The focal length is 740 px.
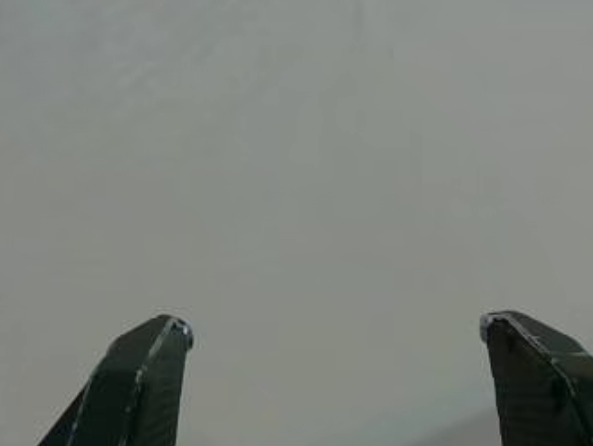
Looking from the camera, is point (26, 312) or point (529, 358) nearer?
point (529, 358)

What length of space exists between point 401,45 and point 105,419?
1.068 feet

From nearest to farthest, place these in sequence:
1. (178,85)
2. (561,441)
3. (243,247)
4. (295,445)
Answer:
(561,441) → (295,445) → (243,247) → (178,85)

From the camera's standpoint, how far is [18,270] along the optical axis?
340mm

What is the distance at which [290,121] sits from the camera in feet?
1.182

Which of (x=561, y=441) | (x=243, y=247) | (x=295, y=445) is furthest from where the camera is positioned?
(x=243, y=247)

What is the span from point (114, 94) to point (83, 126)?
2.4 cm

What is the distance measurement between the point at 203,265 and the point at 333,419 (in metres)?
0.090

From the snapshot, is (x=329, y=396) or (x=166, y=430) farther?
(x=329, y=396)

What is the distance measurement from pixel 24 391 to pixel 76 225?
81 millimetres

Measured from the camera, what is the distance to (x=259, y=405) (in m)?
0.301

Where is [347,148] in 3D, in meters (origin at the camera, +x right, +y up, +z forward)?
(0.024, 0.036, 0.350)

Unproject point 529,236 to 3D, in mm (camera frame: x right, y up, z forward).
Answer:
(102, -6, 322)

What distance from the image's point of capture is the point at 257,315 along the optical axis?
1.034ft

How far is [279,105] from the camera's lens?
1.199 feet

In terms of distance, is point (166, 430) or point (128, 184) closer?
point (166, 430)

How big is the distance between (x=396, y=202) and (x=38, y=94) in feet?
0.655

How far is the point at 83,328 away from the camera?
0.324 metres

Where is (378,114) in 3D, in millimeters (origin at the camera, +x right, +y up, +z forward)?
(39, 53, 357)

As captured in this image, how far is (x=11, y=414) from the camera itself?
313 millimetres

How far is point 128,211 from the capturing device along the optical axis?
0.347 meters

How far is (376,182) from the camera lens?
34.0cm

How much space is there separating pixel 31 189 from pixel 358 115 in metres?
0.166
